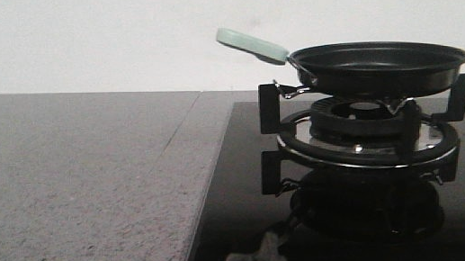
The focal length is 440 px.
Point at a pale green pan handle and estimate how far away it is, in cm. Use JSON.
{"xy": [263, 49], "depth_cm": 36.8}
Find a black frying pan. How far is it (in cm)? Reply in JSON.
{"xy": [385, 77], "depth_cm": 34.6}
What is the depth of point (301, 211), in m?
0.326
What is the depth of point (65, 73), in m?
0.712
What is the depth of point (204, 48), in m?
0.693
